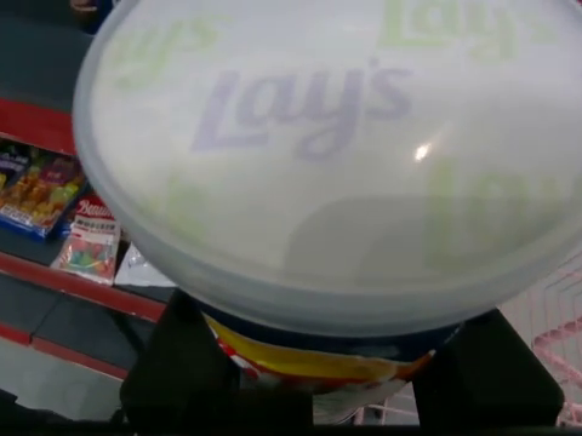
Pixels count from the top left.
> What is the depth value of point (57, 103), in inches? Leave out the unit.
14.9
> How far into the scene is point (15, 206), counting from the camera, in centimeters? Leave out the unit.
77.3
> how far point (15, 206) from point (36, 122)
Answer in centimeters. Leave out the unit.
49.5
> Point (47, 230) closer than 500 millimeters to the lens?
No.
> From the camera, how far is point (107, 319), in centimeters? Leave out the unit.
108.1
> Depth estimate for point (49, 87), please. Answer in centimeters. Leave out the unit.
39.7
